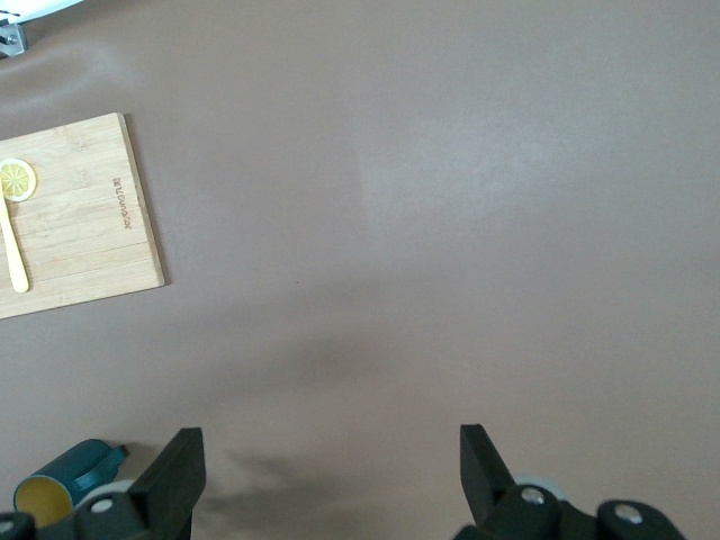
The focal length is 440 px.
Query: So how far away from us is the board in this picture? Use centimeters. Roughly is fine. Answer in a sentence. If something is missing from the image, reply None.
Result: I'd say 59 centimetres.
Query: From where this photo was taken, how far away is the spot at 360,198? Use centimeters. Roughly is fine. Tell me briefly.
Result: Roughly 56 centimetres from the viewpoint.
Query: Where in the image do you see the cup, and how far from the camera (in centimeters)? If something is missing from the image, reply None.
Result: 56,485, 55 centimetres
